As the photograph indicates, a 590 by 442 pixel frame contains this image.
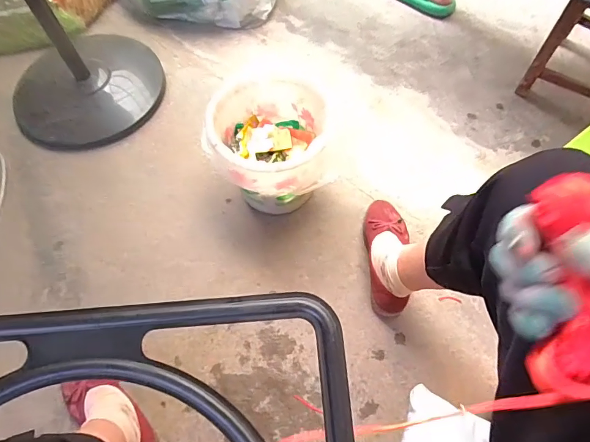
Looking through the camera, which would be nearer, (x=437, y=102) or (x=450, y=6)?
(x=437, y=102)

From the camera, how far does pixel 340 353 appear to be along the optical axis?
255 mm

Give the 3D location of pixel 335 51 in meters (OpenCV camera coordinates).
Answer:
(0.115, -0.476, 1.162)

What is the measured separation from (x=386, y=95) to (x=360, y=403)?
75.2 cm

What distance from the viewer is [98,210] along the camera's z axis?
92.2 centimetres

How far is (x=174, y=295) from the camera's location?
824 mm

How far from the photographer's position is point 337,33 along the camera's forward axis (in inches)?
48.65

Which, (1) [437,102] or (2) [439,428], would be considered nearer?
(2) [439,428]

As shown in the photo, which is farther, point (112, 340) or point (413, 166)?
point (413, 166)

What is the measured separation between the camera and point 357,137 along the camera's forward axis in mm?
1041

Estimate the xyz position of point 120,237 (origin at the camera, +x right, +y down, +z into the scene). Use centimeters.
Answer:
(-37.8, 3.5, 89.8)

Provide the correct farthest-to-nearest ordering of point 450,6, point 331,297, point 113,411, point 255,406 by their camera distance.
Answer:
1. point 450,6
2. point 331,297
3. point 255,406
4. point 113,411

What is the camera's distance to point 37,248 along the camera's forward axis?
87.9cm

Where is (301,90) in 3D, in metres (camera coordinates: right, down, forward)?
(0.013, -0.255, 0.809)

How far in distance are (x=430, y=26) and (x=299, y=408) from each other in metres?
1.089

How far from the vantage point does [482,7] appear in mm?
1271

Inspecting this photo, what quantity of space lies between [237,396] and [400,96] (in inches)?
32.19

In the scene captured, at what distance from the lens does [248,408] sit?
0.736 metres

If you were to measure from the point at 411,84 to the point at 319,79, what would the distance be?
24.8cm

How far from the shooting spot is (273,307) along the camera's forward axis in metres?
0.264

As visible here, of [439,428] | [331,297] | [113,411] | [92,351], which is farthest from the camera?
[331,297]

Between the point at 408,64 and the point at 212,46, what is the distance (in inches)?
21.47

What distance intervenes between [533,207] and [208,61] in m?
1.025
